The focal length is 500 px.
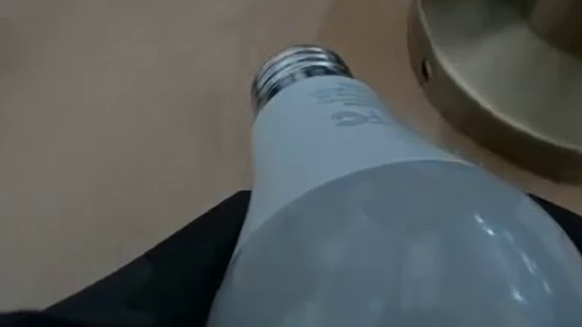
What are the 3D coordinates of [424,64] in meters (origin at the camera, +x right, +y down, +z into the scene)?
(0.039, -0.029, 0.144)

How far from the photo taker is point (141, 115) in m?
0.152

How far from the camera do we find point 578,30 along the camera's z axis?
0.126 m

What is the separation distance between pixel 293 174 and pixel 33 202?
0.318ft

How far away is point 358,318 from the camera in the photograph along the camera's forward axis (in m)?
0.064

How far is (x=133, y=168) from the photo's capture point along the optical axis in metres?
0.146

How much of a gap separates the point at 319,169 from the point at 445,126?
83 millimetres

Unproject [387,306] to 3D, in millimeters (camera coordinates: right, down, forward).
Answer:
(12, 18, 64)

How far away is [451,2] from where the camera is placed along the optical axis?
14.3 cm

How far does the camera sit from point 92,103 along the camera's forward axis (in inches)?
6.11

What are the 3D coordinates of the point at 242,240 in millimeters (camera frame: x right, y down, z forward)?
(-7, 11, 76)

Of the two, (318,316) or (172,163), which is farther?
(172,163)

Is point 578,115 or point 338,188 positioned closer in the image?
point 338,188

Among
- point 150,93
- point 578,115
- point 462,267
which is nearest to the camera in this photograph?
point 462,267

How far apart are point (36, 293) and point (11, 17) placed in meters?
0.093

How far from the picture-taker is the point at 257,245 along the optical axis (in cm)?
7.2

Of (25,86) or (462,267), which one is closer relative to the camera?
(462,267)

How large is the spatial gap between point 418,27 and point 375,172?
90 mm

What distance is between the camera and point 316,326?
0.065 meters

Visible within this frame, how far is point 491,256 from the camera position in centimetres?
6.4

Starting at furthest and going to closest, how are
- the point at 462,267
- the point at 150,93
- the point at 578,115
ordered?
1. the point at 150,93
2. the point at 578,115
3. the point at 462,267

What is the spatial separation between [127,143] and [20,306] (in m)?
0.048

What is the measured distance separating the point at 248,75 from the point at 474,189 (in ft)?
0.330
